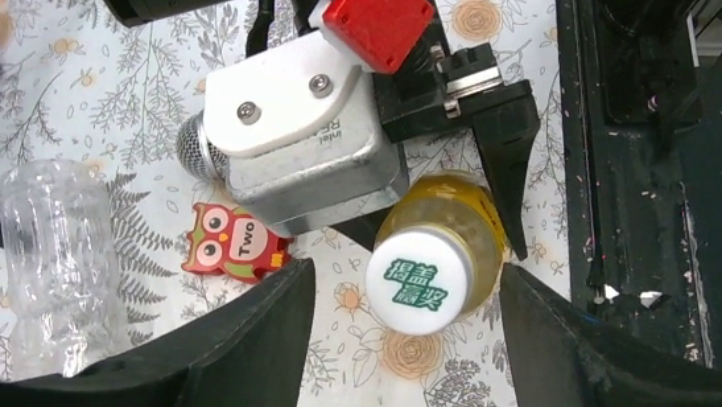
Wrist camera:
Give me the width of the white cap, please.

0.030m

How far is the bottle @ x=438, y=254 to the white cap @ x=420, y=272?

0.007m

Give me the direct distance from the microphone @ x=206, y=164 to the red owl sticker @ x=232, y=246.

0.058m

